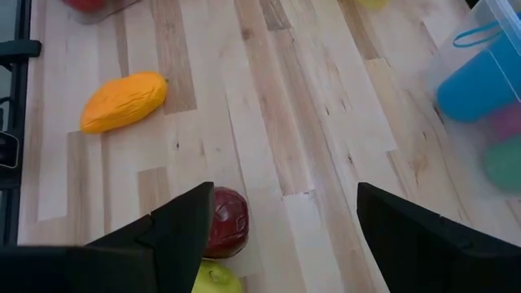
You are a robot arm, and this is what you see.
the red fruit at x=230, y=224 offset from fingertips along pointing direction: 12.2 centimeters.
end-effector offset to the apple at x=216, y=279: Left: 5.5 centimeters, down: 15.5 centimeters and forward: 10.0 centimeters.
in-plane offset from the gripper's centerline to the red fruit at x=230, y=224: Left: 4.1 centimeters and down: 10.6 centimeters.
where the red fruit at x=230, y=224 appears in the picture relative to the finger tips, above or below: Below.
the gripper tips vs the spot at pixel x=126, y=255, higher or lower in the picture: Higher.
